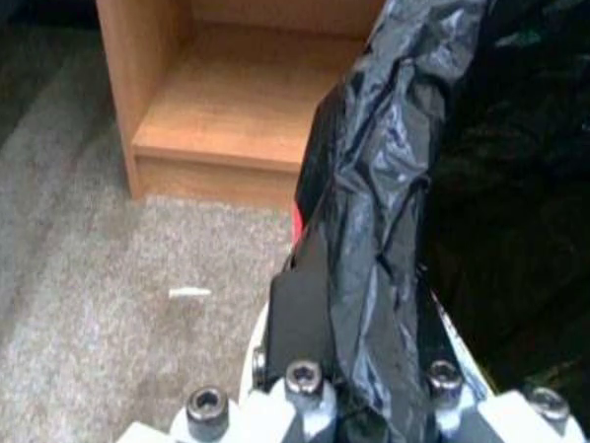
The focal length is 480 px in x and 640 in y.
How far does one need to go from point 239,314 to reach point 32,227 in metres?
0.30

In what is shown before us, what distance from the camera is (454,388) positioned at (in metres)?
0.10

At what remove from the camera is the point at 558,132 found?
0.20m

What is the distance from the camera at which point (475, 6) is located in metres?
0.12

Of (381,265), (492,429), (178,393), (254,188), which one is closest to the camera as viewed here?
(492,429)

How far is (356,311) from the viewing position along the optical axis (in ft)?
0.32

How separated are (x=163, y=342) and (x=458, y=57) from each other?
0.47 metres

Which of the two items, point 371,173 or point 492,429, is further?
point 371,173

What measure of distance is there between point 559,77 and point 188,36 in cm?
71.3

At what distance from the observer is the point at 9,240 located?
0.62 metres

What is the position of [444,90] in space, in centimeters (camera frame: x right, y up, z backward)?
(3.6, 2.3, -11.7)

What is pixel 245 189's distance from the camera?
66.3 centimetres

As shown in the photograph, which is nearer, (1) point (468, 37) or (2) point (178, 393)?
(1) point (468, 37)

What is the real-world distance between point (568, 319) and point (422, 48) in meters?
0.15

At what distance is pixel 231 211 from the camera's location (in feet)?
2.18

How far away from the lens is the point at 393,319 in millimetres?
97

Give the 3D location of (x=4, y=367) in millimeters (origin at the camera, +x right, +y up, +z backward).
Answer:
(-310, -117, -505)

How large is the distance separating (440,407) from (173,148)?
0.58m

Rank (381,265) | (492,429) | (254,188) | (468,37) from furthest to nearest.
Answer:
1. (254,188)
2. (468,37)
3. (381,265)
4. (492,429)

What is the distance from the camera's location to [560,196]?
0.22 meters

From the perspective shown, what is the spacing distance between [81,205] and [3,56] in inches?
15.79

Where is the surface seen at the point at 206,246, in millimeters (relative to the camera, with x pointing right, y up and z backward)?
(-115, -24, -625)

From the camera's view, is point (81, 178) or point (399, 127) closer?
point (399, 127)
